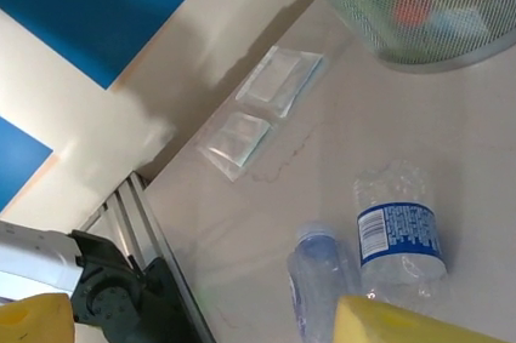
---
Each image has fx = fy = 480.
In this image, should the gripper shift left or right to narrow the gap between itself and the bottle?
right

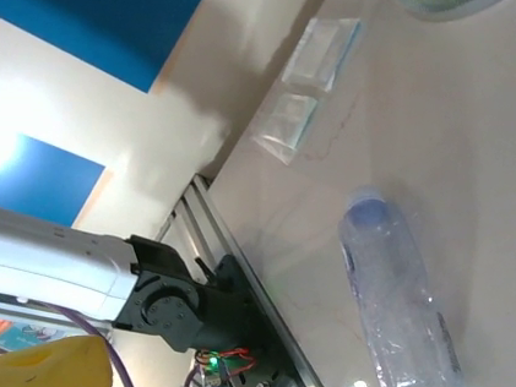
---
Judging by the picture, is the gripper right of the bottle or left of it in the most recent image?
left

